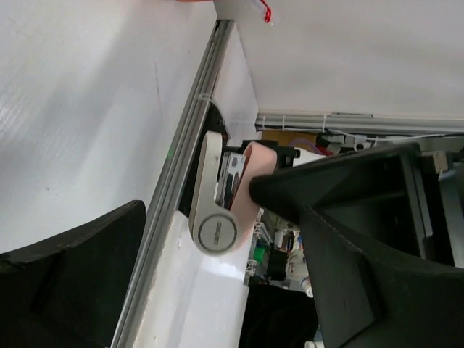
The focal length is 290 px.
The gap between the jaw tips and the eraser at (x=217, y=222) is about 16 mm.
